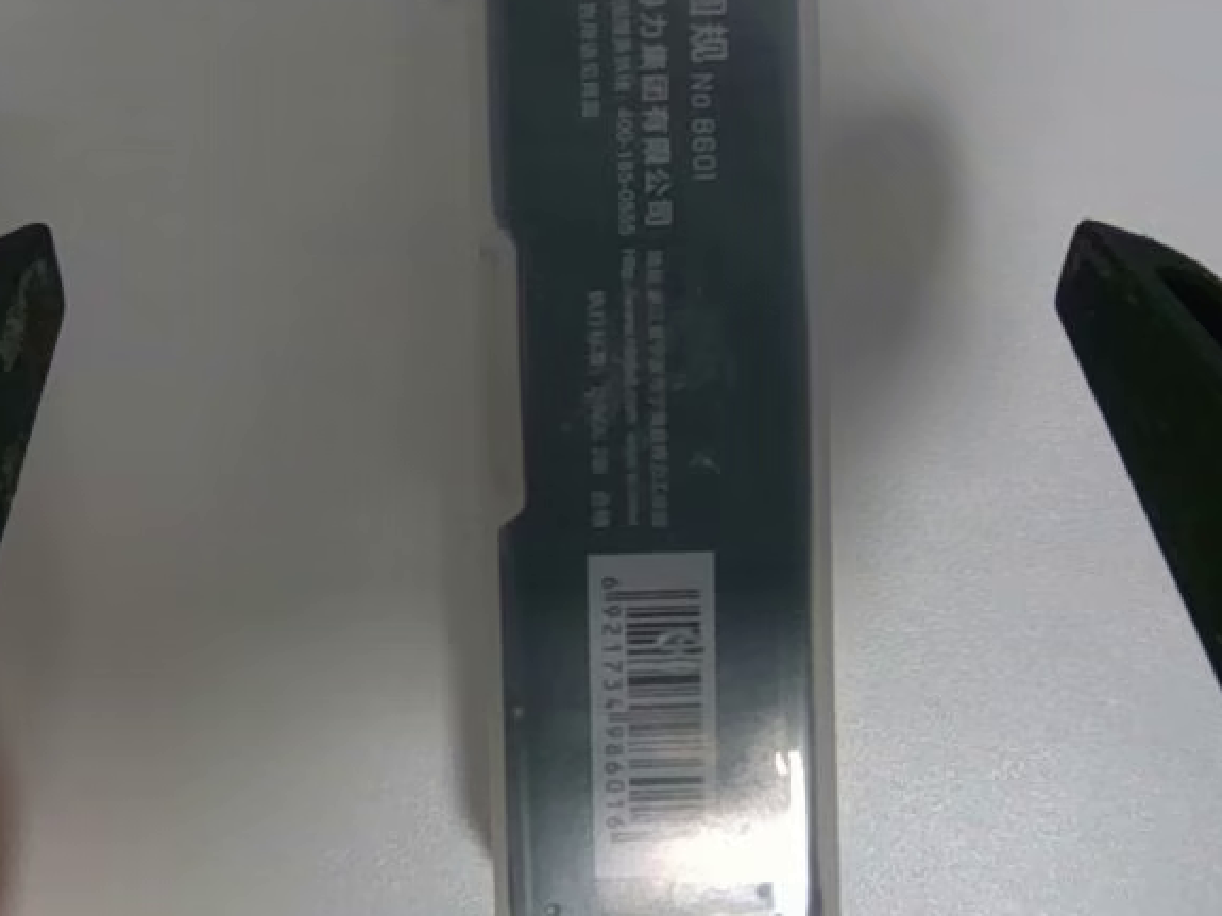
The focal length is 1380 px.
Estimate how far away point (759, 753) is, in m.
0.146
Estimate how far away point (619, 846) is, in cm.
14.7
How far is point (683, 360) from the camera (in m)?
0.147
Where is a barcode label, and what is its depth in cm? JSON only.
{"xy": [651, 587], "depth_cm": 14.7}
